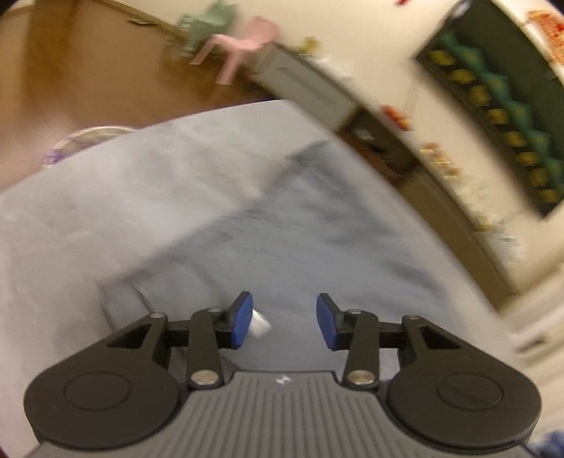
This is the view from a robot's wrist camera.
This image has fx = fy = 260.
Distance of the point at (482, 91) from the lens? Roughly 1064 millimeters.
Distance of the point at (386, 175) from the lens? Roughly 1455 millimeters.
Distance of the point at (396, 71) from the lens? Roughly 1341 millimeters.
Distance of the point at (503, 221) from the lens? Roughly 1445 millimeters.
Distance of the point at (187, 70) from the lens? Roughly 1336 millimeters.
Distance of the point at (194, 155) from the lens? Roughly 285 millimeters.
